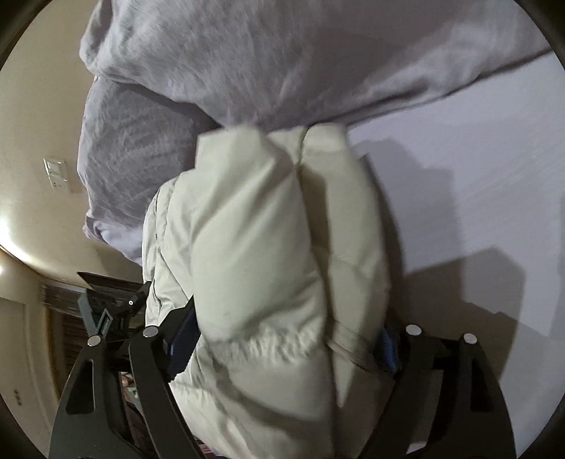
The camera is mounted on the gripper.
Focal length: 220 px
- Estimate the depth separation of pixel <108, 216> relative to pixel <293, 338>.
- Around 285 mm
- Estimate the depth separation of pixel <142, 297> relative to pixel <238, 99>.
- Around 51 mm
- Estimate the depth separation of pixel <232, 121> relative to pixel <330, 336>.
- Around 127 mm
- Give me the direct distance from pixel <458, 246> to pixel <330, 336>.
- Around 91 mm
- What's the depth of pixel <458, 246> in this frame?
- Around 96 mm
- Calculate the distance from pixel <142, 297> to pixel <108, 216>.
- Around 277 mm
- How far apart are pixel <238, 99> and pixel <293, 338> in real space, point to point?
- Around 189 mm
